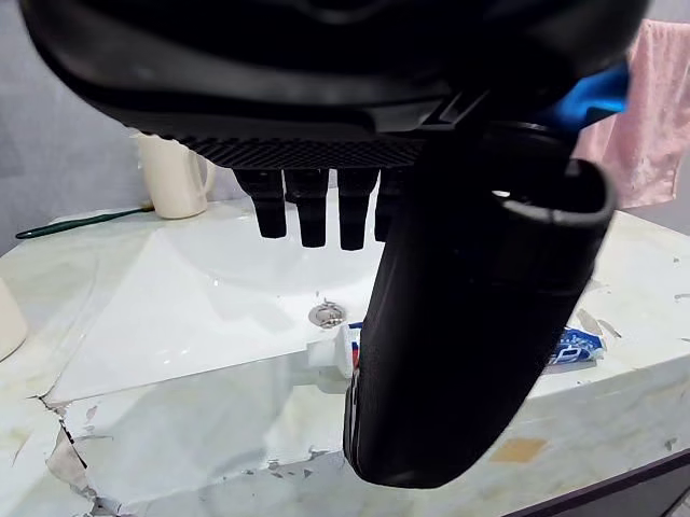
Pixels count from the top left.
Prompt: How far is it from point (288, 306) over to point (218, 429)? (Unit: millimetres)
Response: 323 mm

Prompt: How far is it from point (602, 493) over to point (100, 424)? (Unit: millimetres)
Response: 386 mm

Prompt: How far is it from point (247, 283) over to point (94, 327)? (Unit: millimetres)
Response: 241 mm

